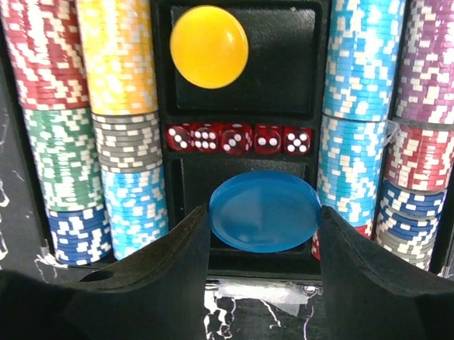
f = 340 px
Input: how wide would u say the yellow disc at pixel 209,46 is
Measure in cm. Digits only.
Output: 5.0
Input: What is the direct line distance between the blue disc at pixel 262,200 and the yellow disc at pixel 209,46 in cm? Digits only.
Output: 12.1
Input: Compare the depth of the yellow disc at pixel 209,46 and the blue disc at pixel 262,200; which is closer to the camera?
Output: blue disc
